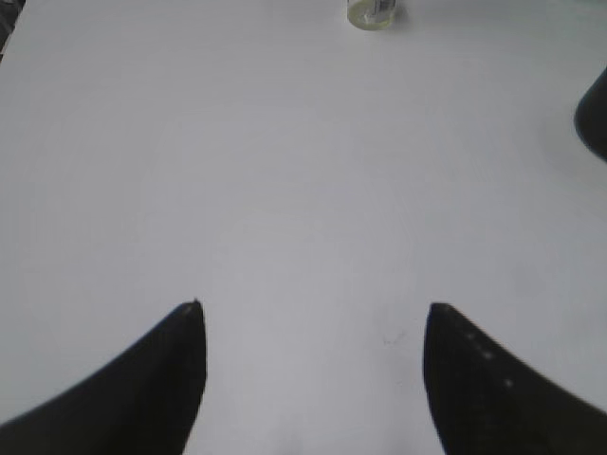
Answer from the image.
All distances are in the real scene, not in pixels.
Going straight from the spot at pixel (469, 188) to the spot at pixel (233, 65) covers 10.8 inches.
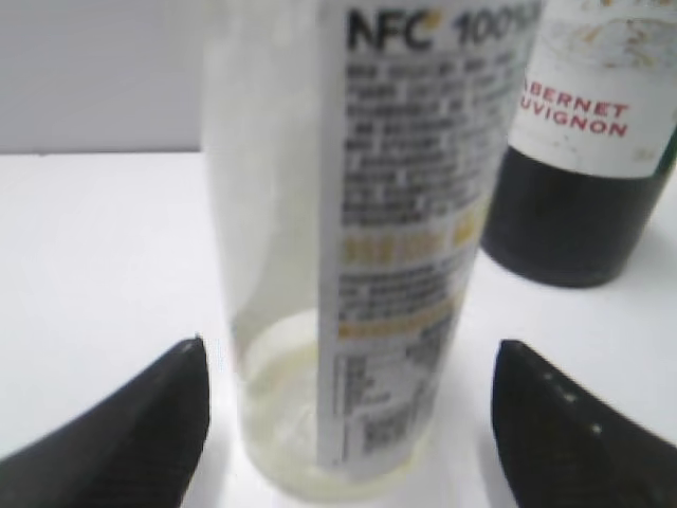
Going straight from the spot at pixel (597, 379) to the spot at pixel (596, 442) covers 3.8 inches.
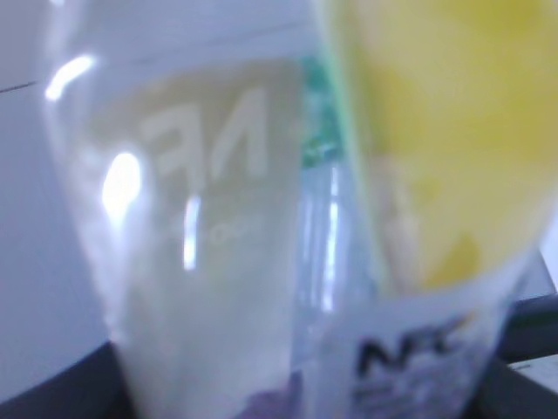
Going straight from the spot at pixel (136, 381) to the spot at pixel (107, 381) covers 0.2 inches.
